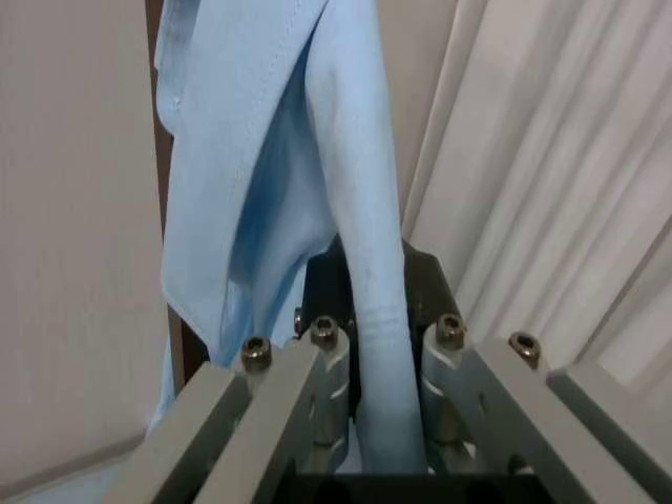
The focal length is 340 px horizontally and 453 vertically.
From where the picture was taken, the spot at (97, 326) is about 42.9 centimetres away.
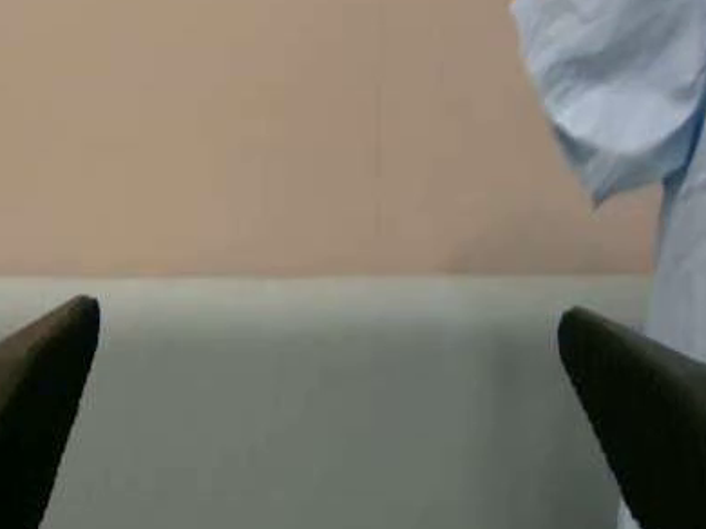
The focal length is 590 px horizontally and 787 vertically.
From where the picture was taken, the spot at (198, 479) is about 70.0 centimetres away.
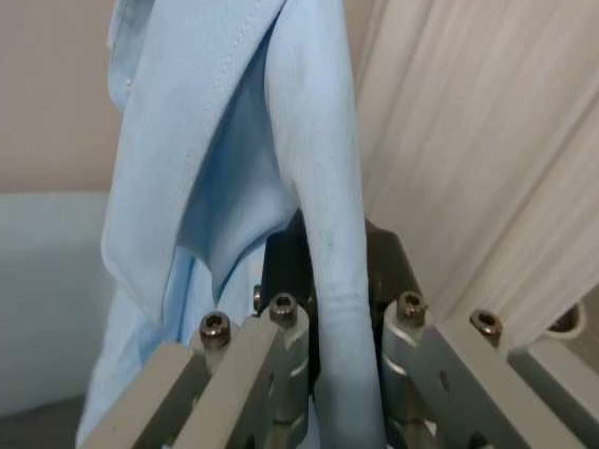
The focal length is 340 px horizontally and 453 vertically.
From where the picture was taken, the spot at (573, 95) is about 43.6 centimetres away.
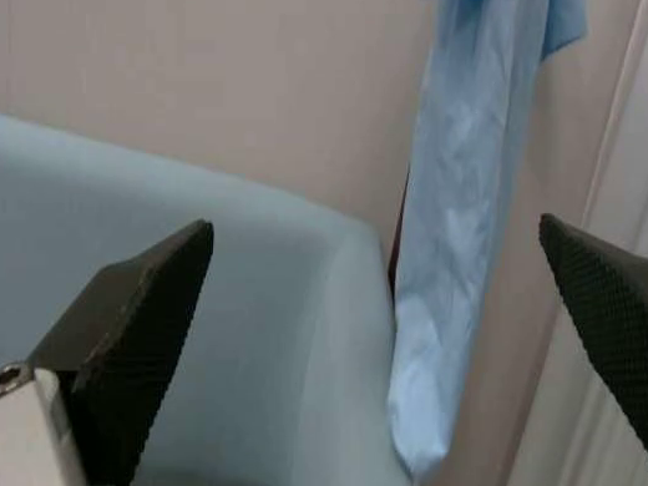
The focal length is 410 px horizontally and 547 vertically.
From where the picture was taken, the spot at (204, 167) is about 72.3 centimetres away.
